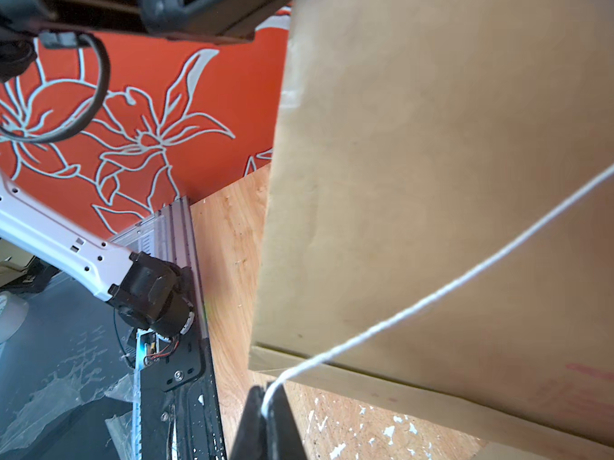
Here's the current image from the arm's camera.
[INFO] farther one between pixel (366, 104) and pixel (196, 147): pixel (196, 147)
[INFO] camera-nearest of pixel (362, 18) and pixel (144, 277): pixel (362, 18)
[INFO] estimated depth of pixel (407, 224) (meters): 0.120
